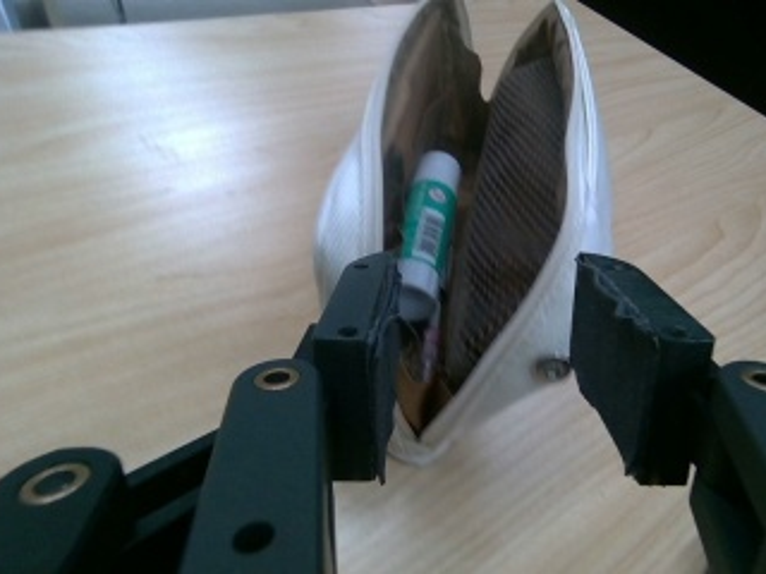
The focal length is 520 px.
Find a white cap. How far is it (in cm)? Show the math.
Location: (420, 278)
Edge pixels: (418, 261), (421, 318)
Apparent size = √((421 - 418)² + (318 - 261)²) = 57 px
True size ≈ 2.4 cm
Distance from the camera = focal length × true size / apparent size = 520 × 2.4 / 57 = 21.9 cm
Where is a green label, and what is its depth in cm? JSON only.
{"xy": [429, 214], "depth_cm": 24.1}
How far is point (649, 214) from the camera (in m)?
0.337
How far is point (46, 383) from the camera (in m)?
0.190
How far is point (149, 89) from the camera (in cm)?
32.2
